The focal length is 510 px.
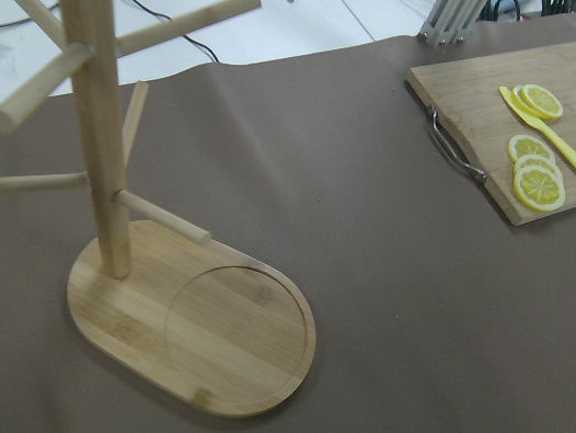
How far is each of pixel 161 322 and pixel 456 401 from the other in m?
0.258

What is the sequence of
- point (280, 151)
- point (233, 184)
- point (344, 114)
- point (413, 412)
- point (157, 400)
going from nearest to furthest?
point (157, 400)
point (413, 412)
point (233, 184)
point (280, 151)
point (344, 114)

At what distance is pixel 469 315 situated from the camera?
48.9 centimetres

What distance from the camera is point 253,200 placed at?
0.513 m

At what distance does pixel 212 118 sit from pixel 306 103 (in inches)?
4.59

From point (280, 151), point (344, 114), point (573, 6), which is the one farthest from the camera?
point (573, 6)

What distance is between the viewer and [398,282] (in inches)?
19.47

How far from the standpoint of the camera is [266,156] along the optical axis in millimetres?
549

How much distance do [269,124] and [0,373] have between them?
0.360 metres

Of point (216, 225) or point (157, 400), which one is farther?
point (216, 225)

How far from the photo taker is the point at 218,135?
552mm

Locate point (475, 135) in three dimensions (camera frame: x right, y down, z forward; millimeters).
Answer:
(220, -95, 611)

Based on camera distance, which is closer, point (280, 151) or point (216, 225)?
point (216, 225)

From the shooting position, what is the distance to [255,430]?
1.279 ft

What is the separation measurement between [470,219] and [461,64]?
0.243 metres

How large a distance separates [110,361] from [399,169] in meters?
0.363

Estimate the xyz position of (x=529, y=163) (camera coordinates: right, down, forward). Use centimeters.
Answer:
(27.2, -5.9, 58.9)

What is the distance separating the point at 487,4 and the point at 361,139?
1.609 feet

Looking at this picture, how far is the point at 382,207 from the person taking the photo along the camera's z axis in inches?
21.37

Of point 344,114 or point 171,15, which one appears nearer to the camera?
point 344,114

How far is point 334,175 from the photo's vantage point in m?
0.553

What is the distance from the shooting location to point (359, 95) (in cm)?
63.5

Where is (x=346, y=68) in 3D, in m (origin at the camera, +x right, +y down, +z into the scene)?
(0.075, -0.189, 0.660)
